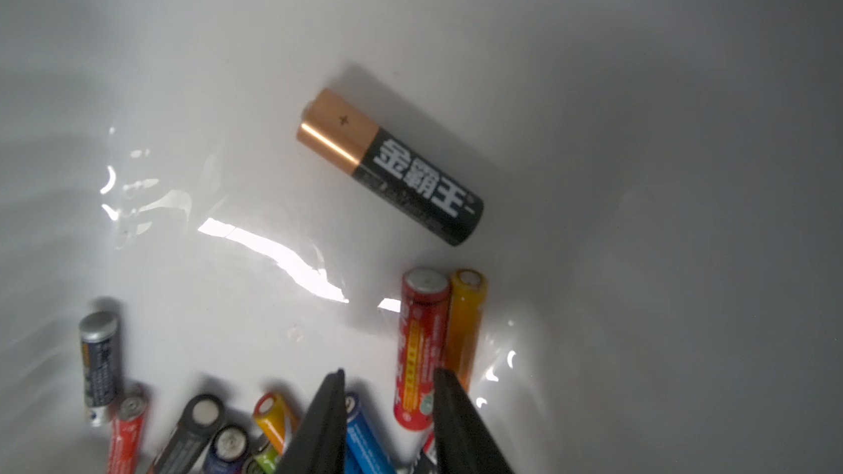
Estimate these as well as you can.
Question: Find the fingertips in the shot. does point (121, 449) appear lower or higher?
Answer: lower

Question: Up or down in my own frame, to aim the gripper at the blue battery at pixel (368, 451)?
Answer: down

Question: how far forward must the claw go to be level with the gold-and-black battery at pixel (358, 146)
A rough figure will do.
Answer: 14 mm

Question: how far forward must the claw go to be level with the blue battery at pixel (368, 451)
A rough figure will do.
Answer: 7 mm

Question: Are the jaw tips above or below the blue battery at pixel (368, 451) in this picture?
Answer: above

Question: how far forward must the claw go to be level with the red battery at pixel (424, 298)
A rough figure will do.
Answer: 10 mm

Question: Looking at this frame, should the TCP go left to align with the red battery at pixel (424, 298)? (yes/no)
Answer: no

